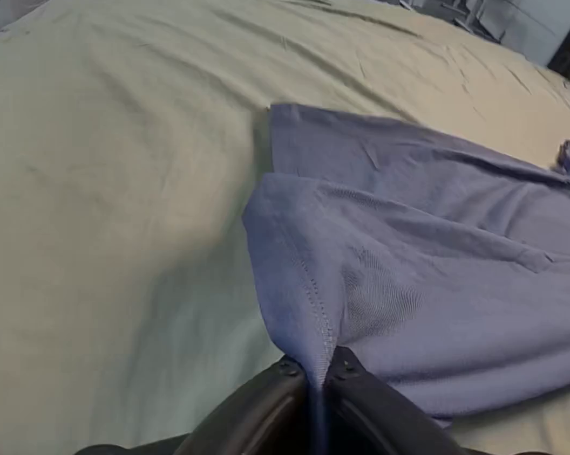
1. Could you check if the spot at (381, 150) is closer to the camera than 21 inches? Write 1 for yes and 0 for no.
1
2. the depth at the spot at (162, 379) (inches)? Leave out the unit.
6.3
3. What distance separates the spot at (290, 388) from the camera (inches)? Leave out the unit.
3.2
